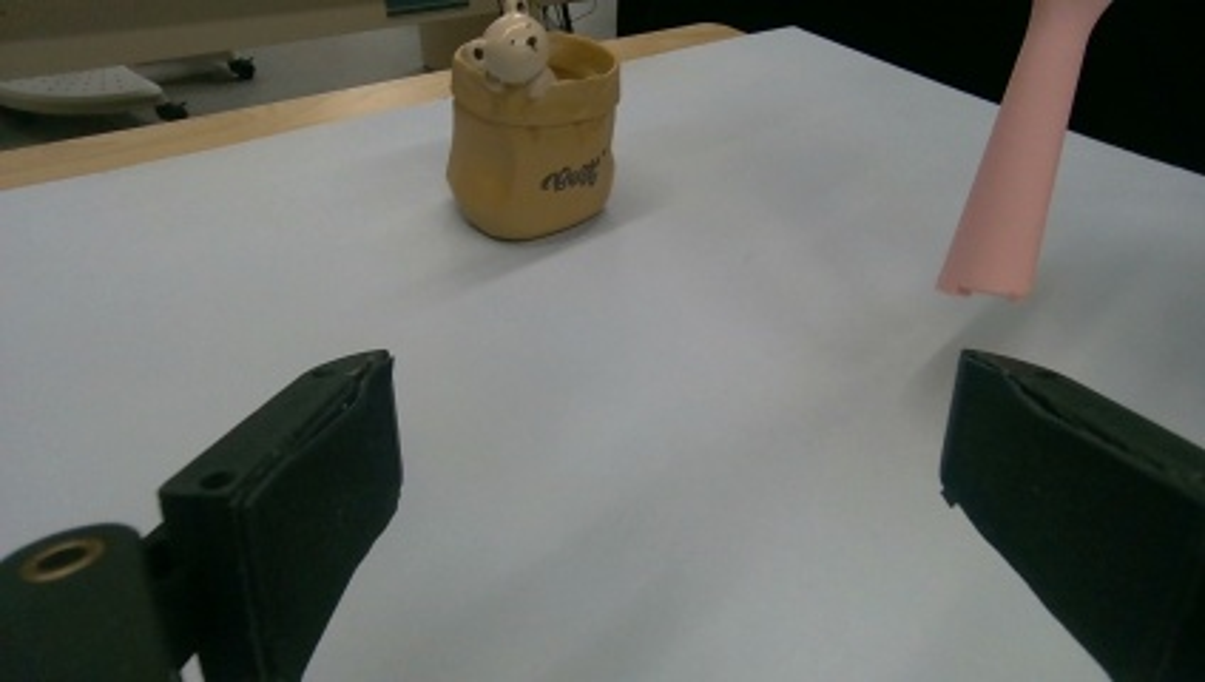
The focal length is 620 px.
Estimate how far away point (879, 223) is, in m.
0.355
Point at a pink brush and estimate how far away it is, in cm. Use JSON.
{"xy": [1001, 225], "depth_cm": 21.6}
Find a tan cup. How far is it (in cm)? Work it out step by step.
Pixel: (530, 160)
Endpoints: (452, 132), (608, 140)
Size in pixels = sqrt((608 - 452)^2 + (140 - 132)^2) = 156 px
Real size: about 7.3 cm
Distance from the camera = focal length * real size / size in pixels = 620 * 7.3 / 156 = 29.0 cm
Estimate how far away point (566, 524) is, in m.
0.197
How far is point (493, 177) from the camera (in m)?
0.285
